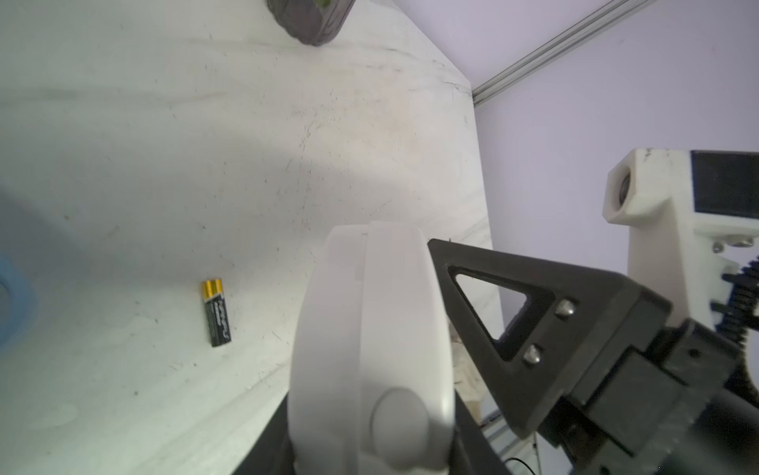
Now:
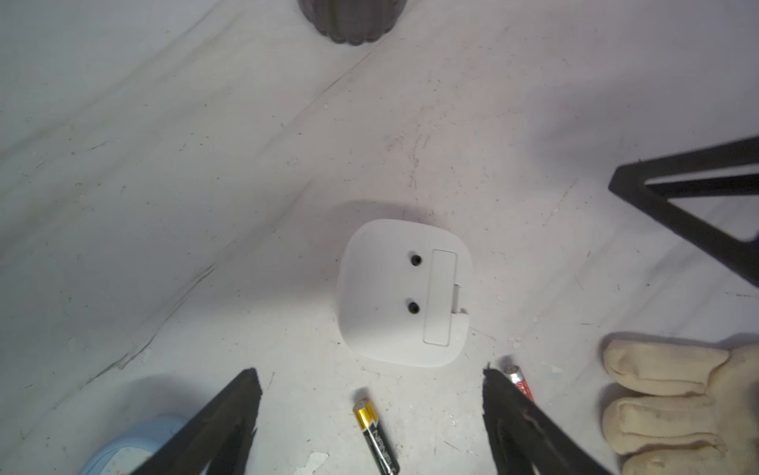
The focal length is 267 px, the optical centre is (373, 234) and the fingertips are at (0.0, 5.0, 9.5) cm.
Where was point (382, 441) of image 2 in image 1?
[223, 311]
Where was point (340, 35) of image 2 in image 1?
[282, 20]
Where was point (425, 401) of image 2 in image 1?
[265, 297]
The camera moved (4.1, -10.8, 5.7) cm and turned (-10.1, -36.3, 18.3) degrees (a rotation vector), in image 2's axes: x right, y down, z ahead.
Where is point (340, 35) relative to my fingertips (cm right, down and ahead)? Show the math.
Match in image 1: (282, 20)
Lens distortion: small, but non-square pixels can throw off triangulation
Depth by eye ≈ 23.3 cm
Right of the camera ≈ -2.9 cm
Down from the camera ≈ -16.3 cm
From the fingertips = (right, down, depth) − fingertips = (-2.9, -16.3, 23.3) − (0.0, 5.0, 9.5) = (-2.9, -21.3, 13.8) cm
Between the fingers? no
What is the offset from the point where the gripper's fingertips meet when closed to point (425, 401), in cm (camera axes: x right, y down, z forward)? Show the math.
Match in image 1: (265, 297)
Lens distortion: small
Corrected for the turn = (265, 297) rotated by (10.1, 36.3, -18.3) degrees = (456, 249)
Parallax in y = 249 − 401 = -152 px
Pixels from centre = 249 − 234 = 15 px
Depth = (focal length × move down − pixels from centre × move ahead) / parallax = (267 × (-10.8) − 15 × 5.7) / (-152) = (-2883.6 − 85.5) / (-152) = -2969.1 / (-152) = 19.5 cm
Right of the camera ≈ 3.8 cm
Down from the camera ≈ 11.5 cm
From the fingertips = (right, down, depth) − fingertips = (3.8, 11.5, 19.5) − (0.0, 5.0, 9.5) = (3.8, 6.5, 10.0) cm
Between the fingers? no
